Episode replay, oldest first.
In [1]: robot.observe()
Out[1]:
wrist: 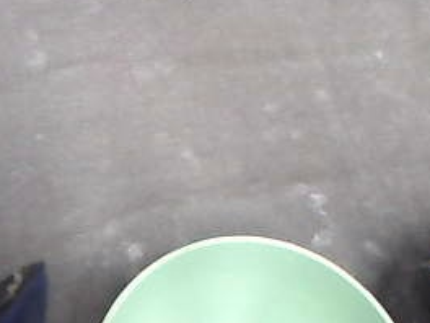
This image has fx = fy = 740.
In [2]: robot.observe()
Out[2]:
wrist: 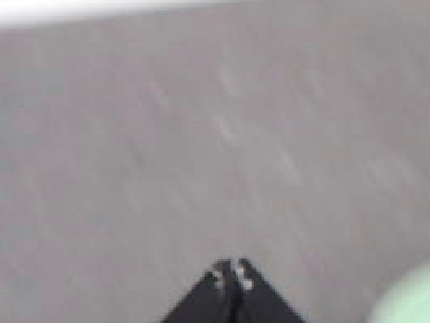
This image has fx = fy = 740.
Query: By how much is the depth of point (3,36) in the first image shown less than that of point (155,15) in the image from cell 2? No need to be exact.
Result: 0.27 m
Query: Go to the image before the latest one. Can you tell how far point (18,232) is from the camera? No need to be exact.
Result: around 0.43 m
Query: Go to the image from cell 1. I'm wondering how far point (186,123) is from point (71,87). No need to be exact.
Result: around 0.08 m
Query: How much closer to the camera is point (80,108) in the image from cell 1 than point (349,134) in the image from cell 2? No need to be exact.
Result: 0.10 m
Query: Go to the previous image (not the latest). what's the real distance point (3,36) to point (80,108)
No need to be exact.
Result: around 0.08 m
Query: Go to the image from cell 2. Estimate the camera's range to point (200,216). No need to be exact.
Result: around 0.52 m
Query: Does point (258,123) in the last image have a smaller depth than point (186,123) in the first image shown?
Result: nope
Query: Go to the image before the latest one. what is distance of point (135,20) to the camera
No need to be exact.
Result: around 0.55 m
